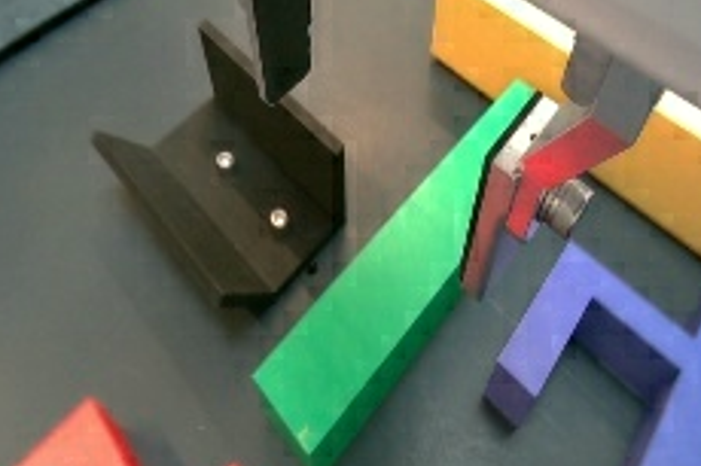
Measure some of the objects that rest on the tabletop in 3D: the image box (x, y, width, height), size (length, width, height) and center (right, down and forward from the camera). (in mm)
1. black metal bracket: [94, 21, 250, 287], [117, 85, 48], [-74, -20, 269] mm

